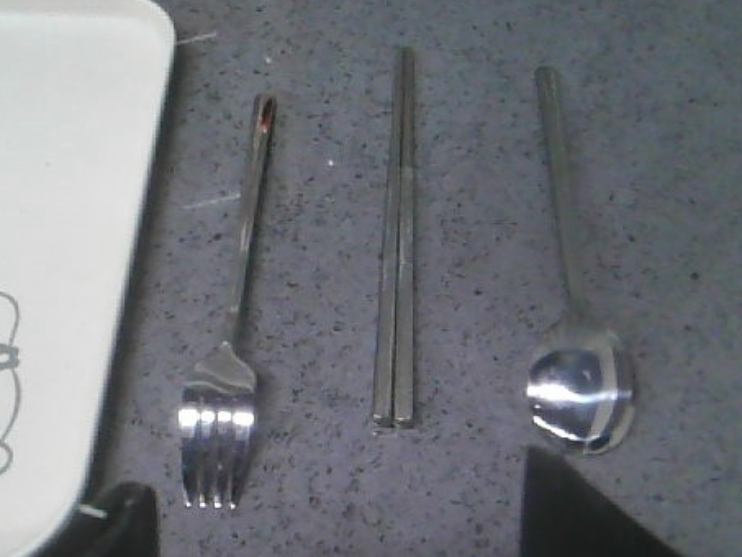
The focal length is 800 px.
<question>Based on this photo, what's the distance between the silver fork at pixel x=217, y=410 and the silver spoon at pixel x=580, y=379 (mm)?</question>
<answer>127 mm</answer>
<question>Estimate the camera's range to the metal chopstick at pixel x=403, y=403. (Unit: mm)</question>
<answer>277 mm</answer>
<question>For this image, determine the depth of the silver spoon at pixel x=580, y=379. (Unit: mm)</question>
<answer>283 mm</answer>
